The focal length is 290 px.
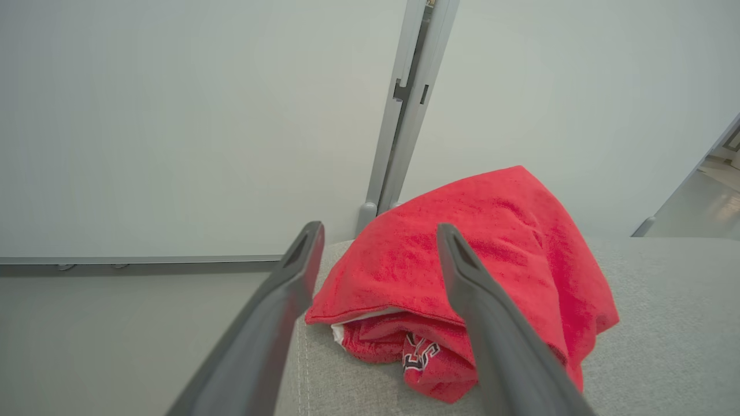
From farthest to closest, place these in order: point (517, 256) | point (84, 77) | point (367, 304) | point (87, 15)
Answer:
point (84, 77) > point (87, 15) > point (367, 304) > point (517, 256)

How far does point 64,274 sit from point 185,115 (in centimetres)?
49.5

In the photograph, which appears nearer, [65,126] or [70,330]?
[65,126]

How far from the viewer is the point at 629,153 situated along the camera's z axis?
0.70 m

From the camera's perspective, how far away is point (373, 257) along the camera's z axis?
0.734ft

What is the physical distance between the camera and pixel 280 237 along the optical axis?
0.64m

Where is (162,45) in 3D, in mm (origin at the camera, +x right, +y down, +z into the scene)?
(-298, -233, 394)

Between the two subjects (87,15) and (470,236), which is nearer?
(470,236)

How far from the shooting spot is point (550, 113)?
1.921ft

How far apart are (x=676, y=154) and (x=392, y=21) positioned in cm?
86.1

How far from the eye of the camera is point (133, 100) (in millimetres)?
424

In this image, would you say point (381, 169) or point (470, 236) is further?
point (381, 169)

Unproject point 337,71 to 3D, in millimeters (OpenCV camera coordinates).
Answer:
(-53, -226, 468)

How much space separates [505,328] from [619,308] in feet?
1.22

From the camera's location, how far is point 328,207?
2.026 feet

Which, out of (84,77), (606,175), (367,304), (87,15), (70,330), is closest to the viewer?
(367,304)

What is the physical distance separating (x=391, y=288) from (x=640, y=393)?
25.1 centimetres

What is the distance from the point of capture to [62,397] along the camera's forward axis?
1.370 feet

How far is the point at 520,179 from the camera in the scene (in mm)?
233

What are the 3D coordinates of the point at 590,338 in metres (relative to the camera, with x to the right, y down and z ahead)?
(0.136, 0.081, 0.171)

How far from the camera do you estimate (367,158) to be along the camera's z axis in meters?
0.57

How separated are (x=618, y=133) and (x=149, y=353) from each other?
109.6 cm

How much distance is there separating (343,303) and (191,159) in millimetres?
437
